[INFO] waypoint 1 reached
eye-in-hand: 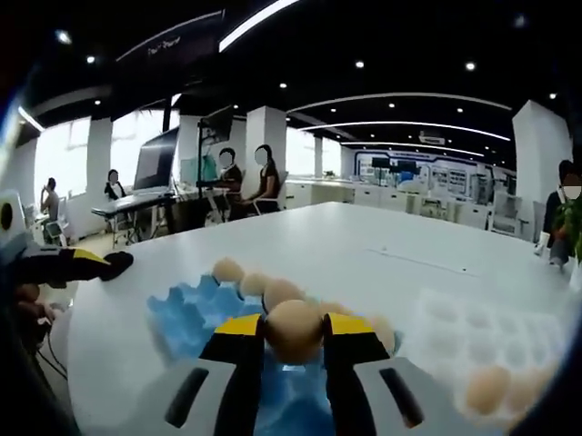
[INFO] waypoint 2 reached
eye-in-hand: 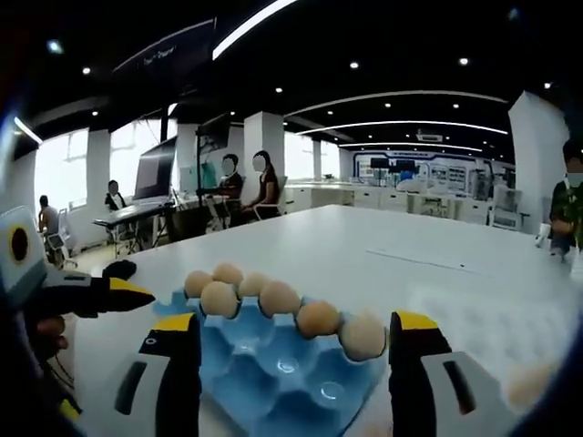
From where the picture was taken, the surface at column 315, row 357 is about 0.128m away.
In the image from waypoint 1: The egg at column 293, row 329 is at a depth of 0.095m.
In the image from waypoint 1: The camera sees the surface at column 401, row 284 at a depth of 0.275m.
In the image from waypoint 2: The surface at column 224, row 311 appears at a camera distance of 0.175m.
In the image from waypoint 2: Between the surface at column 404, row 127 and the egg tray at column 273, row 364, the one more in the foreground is the egg tray at column 273, row 364.
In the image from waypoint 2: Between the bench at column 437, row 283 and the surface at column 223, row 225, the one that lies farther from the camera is the surface at column 223, row 225.
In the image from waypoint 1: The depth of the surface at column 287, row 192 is 3.835m.
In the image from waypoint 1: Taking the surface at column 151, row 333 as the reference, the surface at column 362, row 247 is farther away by 0.292m.
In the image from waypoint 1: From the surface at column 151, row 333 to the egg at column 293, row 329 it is 0.190m.
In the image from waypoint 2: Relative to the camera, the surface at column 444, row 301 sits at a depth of 0.169m.
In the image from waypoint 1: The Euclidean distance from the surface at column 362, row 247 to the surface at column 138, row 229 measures 2.313m.
